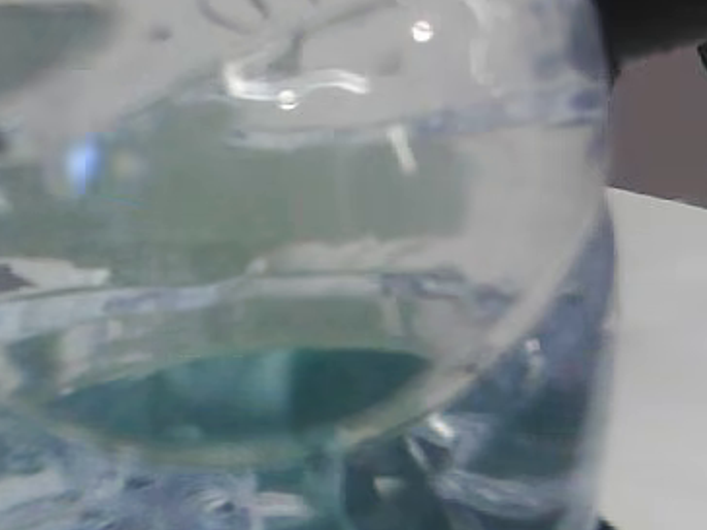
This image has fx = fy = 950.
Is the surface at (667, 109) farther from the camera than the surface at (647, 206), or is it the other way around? The surface at (667, 109).
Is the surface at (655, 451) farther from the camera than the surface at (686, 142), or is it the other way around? The surface at (686, 142).
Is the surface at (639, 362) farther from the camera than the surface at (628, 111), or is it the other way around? The surface at (628, 111).
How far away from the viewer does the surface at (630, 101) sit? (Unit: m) 1.80 metres.
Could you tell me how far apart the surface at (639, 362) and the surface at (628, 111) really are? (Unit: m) 1.31 metres.
